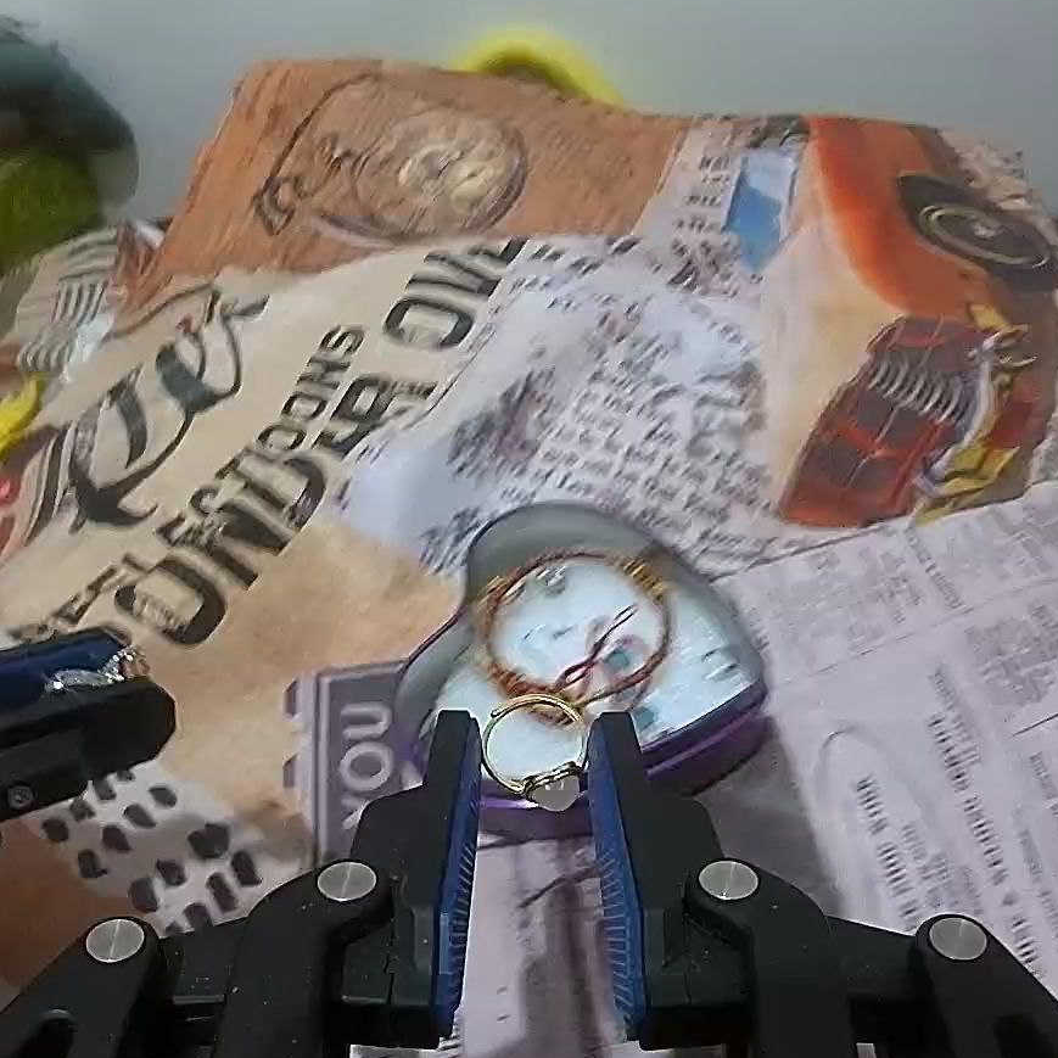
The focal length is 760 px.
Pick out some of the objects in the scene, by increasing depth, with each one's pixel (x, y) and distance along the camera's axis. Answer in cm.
1. heart-shaped metal tin: [725, 723], 18.2 cm
2. yellow cloth: [544, 57], 110.6 cm

